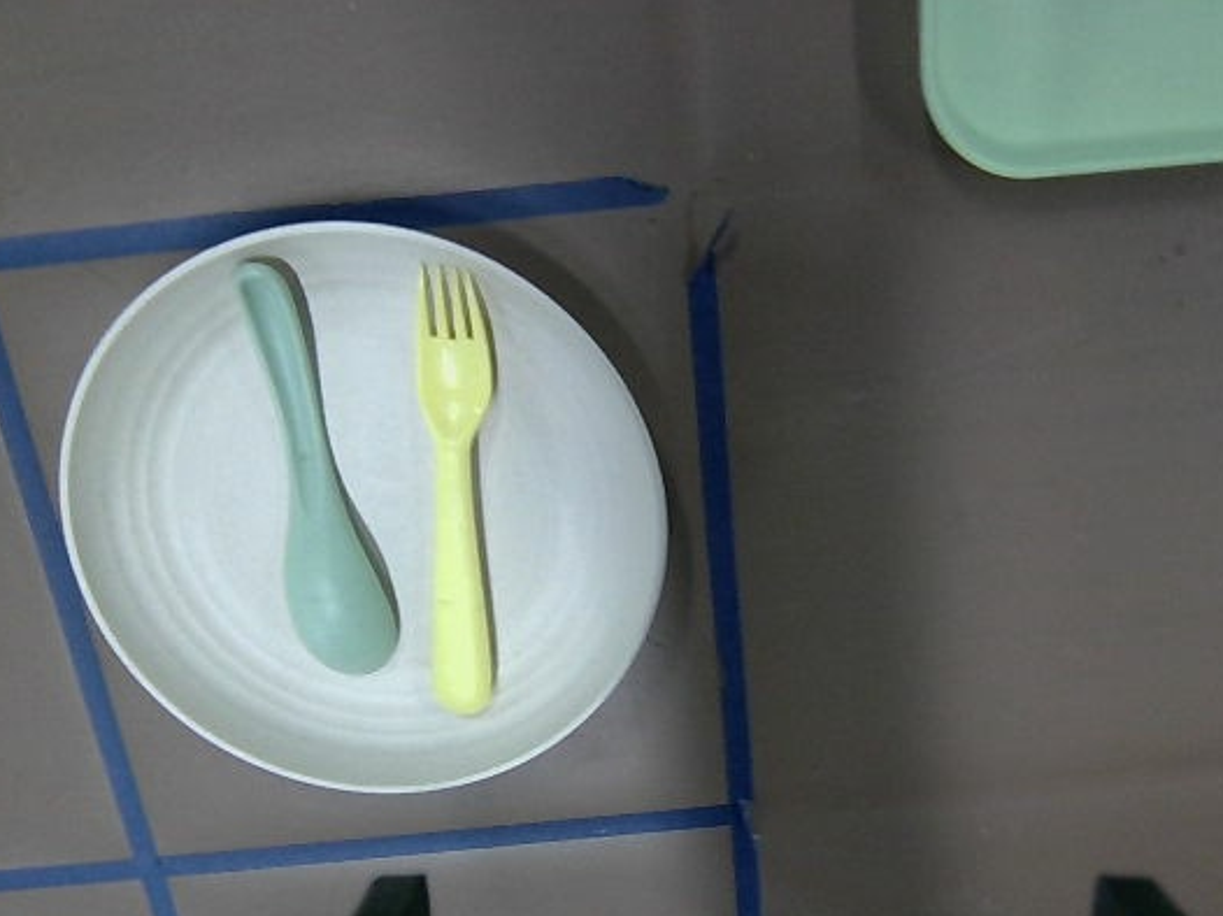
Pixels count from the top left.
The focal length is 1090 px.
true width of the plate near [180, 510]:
204 mm.
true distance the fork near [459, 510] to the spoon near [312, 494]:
51 mm.
